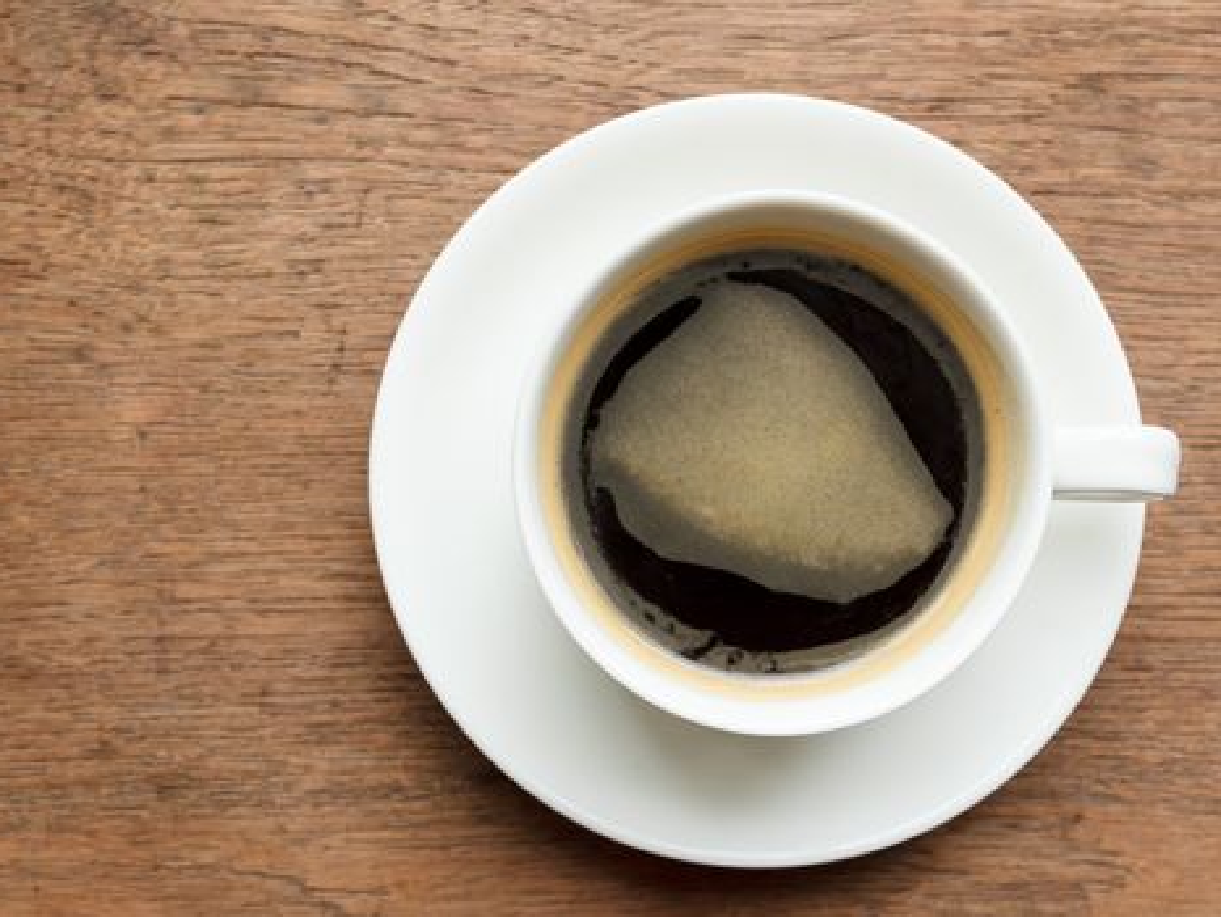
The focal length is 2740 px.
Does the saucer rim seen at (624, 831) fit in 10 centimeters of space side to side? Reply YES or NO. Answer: NO
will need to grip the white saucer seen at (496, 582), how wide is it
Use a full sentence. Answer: The white saucer seen at (496, 582) is approximately 14.6 centimeters in width.
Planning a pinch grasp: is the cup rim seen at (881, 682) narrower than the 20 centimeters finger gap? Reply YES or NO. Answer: YES
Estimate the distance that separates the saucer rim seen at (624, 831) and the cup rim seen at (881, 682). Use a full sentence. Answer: Measured in 3D, the distance from the saucer rim seen at (624, 831) to the cup rim seen at (881, 682) is 5.8 centimeters.
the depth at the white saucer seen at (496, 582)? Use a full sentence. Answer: The camera sees the white saucer seen at (496, 582) at a depth of 52.2 centimeters.
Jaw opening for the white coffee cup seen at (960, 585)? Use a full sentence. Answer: The real-world width of the white coffee cup seen at (960, 585) is close to 9.8 centimeters.
